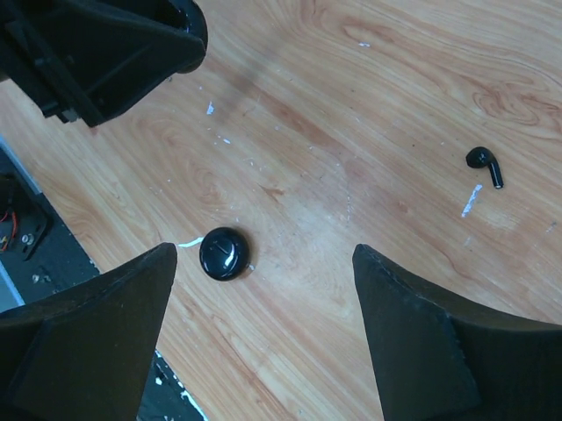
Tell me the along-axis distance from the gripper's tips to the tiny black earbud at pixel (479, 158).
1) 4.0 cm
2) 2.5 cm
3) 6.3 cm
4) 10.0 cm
4
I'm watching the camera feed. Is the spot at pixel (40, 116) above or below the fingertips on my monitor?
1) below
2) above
2
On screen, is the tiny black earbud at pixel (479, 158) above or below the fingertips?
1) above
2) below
1
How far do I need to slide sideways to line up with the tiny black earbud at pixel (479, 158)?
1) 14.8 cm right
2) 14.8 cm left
1
